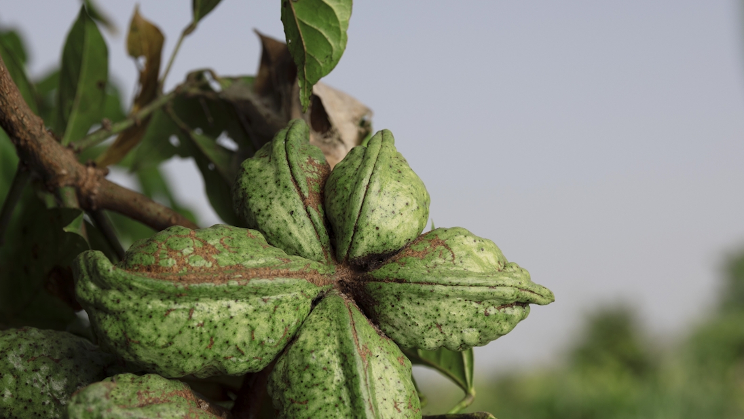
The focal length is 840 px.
The breadth of the green seed pod at (197, 299) is about 1.8 inches.
The z-distance from the camera to the green seed pod at (197, 299) is 10.6 inches.
From where the picture was taken, the curled dead leaf at (285, 104) is about 14.8 inches away.
Side to side, the width of the curled dead leaf at (285, 104) is about 1.5 inches.
Physically, the green seed pod at (197, 299) is about 3.1 inches in length.
The star-shaped pod at (315, 306) has a depth from the camera of 11.4 inches.
